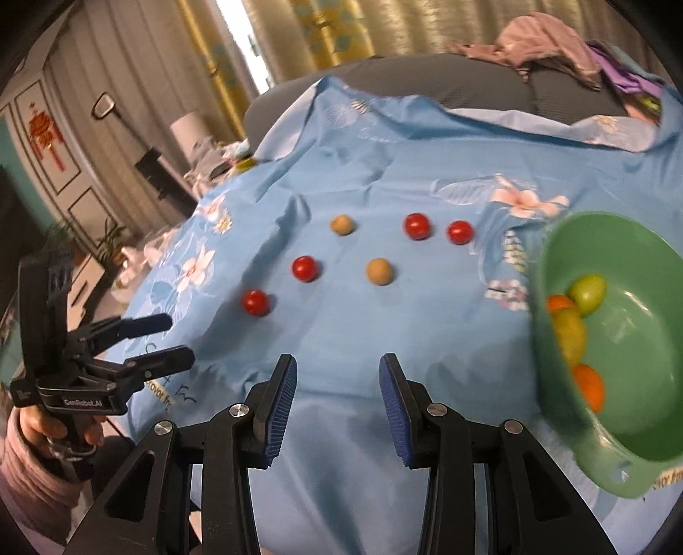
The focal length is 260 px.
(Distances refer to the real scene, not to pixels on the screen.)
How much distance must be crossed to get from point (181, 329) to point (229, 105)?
44.67 inches

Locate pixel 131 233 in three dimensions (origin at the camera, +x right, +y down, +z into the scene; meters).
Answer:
(-1.881, -0.538, 1.776)

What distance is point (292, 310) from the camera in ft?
0.873

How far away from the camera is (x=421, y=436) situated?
70 millimetres

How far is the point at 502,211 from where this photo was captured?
22.6cm

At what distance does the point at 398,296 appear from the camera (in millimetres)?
239

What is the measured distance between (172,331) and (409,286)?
296 millimetres

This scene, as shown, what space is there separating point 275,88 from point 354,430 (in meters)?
0.834

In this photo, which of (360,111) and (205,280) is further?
(360,111)

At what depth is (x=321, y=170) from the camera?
1.510 feet

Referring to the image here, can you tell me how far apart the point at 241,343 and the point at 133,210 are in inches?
86.46

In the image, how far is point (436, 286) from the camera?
23.4 centimetres

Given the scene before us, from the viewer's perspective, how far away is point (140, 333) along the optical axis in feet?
0.651

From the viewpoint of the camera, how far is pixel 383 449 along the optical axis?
0.146 m

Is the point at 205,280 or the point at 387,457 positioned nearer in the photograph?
the point at 387,457

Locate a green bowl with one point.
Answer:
(640, 384)

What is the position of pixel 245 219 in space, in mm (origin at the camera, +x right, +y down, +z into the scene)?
(-153, -118, 393)

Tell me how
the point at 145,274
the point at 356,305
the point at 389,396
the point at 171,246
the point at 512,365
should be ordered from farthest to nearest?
the point at 145,274
the point at 171,246
the point at 356,305
the point at 512,365
the point at 389,396
